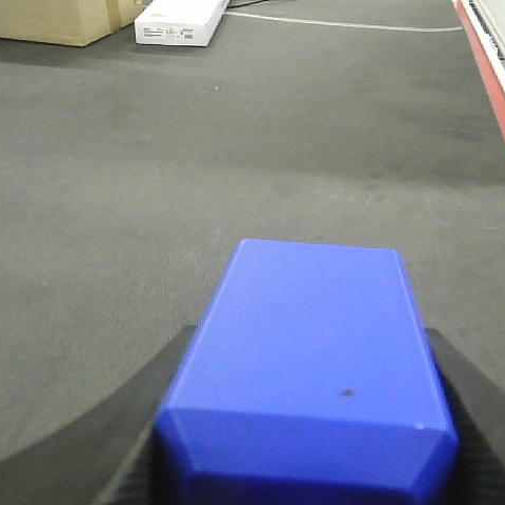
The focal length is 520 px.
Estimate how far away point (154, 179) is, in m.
0.62
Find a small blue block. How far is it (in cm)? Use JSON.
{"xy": [306, 399], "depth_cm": 8.7}
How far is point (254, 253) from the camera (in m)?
0.14
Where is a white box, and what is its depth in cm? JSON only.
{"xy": [170, 21], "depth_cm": 103.1}
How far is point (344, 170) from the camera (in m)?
0.66
